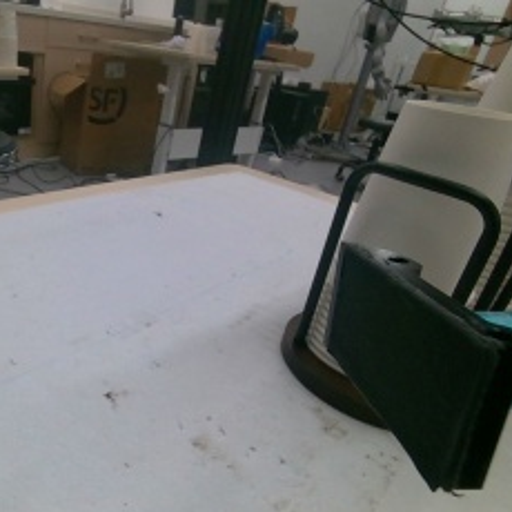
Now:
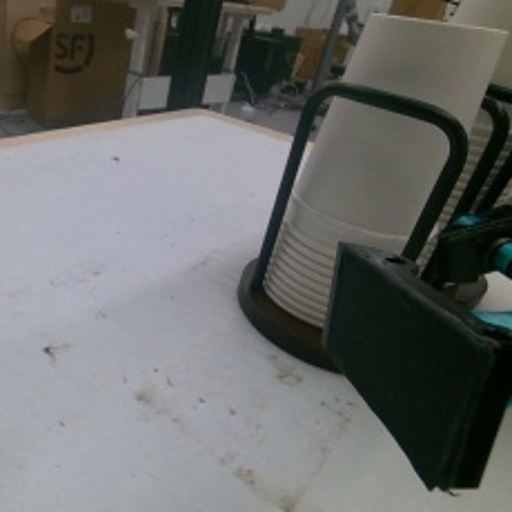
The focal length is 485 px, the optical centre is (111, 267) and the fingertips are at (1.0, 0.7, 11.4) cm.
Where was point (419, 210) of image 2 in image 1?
[459, 273]
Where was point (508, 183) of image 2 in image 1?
out of view
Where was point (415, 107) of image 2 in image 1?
[448, 187]
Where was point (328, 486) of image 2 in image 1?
out of view
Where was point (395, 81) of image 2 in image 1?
[429, 161]
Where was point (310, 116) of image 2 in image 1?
[351, 192]
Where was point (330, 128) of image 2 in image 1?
[369, 199]
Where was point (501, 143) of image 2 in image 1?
out of view
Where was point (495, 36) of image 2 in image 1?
out of view
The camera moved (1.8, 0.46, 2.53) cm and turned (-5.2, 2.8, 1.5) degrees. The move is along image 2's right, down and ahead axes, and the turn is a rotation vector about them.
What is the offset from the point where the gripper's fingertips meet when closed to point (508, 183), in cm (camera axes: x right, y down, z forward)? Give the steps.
Same point in image 1: out of view, so can't triangulate
Estimated depth ≈ 25.9 cm
Right of the camera ≈ 21.5 cm
Down from the camera ≈ -4.5 cm
From the fingertips = (right, down, depth) - fingertips = (21.5, -4.5, 25.9) - (1.0, 0.7, 11.4) = (20.5, -5.2, 14.5) cm
Between the fingers? no
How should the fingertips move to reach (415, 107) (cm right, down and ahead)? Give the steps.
Same point in image 1: (448, 187)
Lens distortion: small
Without the rotation = (448, 187) rotated by (5.2, -2.8, -1.5) degrees = (417, 136)
Parallax in y = 136 - 107 = 29 px
Pixels from centre = 136 - 267 = -131 px
Depth = (focal length · move down - pixels from centre · move ahead) / parallax = (485 · 0.46 - (-131) · 2.53) / 29 = (223.1 - (-331.43)) / 29 = 554.53 / 29 = 19.1 cm
Right of the camera = (x - centre x) · depth / focal length = (415 - 111) · 19.1 / 485 = 12.0 cm
Down from the camera = (y - centre y) · depth / focal length = (107 - 267) · 19.1 / 485 = -6.3 cm
From the fingertips = (right, down, depth) - fingertips = (12.0, -6.3, 19.1) - (1.0, 0.7, 11.4) = (11.0, -7.0, 7.7) cm
Between the fingers? no
